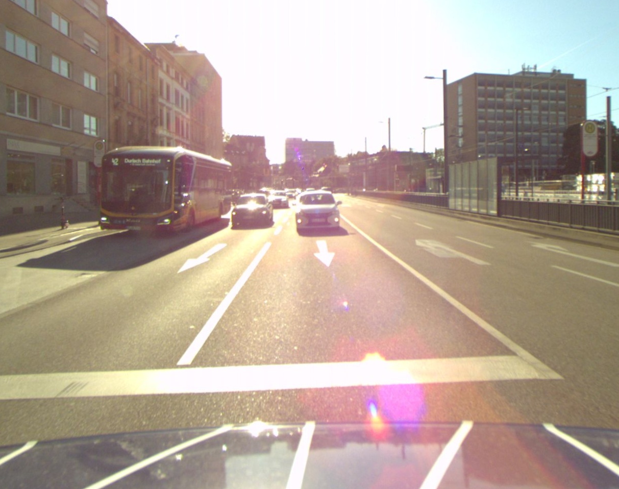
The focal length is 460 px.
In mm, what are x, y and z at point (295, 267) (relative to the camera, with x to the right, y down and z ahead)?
(-303, 457, 10186)

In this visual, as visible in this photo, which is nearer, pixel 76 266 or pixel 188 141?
pixel 76 266

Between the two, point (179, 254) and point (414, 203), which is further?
point (414, 203)

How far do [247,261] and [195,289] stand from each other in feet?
9.84

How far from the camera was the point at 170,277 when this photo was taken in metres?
9.57

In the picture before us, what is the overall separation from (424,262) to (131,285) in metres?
6.53

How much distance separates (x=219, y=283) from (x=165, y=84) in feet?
157

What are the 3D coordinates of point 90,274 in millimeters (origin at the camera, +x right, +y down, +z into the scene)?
(-4634, 607, 9983)

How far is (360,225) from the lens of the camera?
875 inches

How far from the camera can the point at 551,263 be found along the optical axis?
37.2 ft

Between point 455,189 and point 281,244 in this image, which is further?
point 455,189

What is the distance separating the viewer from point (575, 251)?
44.9 ft

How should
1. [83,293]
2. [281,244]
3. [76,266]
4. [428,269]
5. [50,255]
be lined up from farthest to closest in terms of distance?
1. [281,244]
2. [50,255]
3. [76,266]
4. [428,269]
5. [83,293]

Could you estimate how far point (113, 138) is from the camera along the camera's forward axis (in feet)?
121

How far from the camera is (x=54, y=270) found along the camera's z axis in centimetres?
1039

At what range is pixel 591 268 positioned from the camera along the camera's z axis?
1035 centimetres

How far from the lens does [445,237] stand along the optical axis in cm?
1699

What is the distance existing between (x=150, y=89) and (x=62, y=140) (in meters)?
18.1

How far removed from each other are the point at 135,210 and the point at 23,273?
238 inches

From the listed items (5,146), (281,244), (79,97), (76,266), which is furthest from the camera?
(79,97)

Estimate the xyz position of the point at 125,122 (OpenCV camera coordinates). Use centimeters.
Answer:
(-1584, -1055, 3892)

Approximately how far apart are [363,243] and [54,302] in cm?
934

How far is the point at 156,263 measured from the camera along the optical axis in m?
11.5
